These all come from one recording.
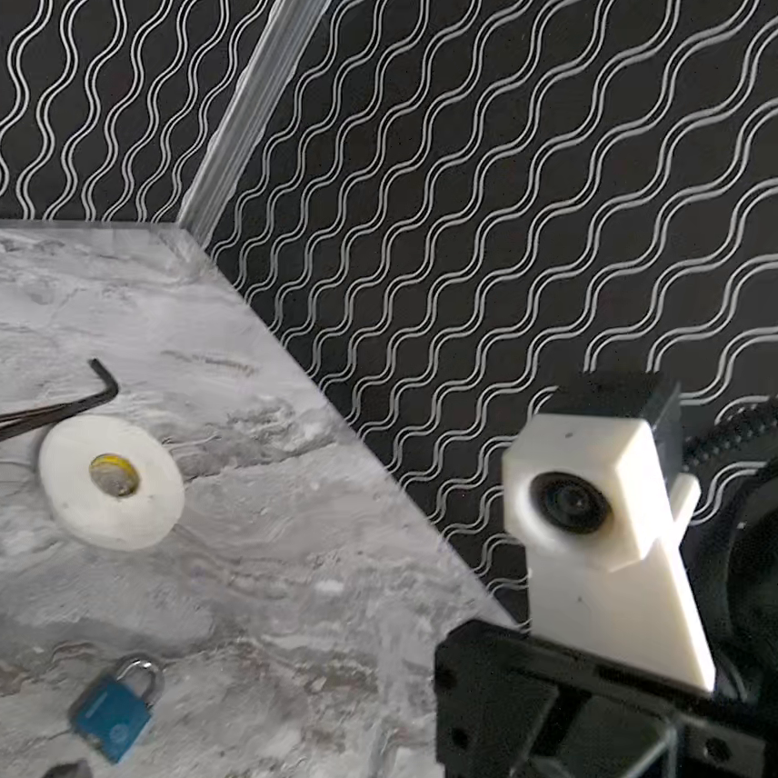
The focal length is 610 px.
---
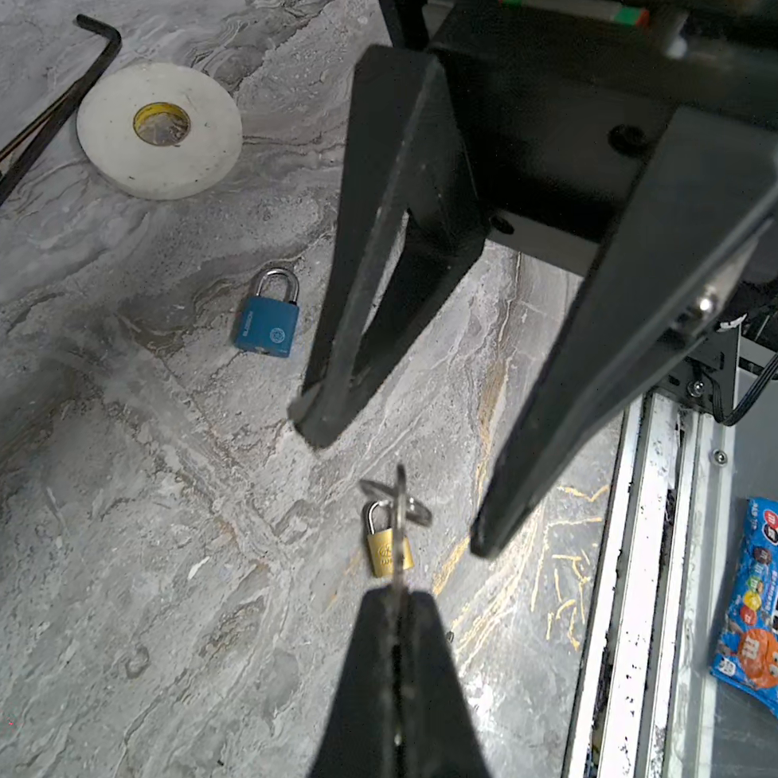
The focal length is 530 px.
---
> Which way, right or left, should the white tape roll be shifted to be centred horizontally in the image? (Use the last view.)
Right
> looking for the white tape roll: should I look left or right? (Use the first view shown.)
Left
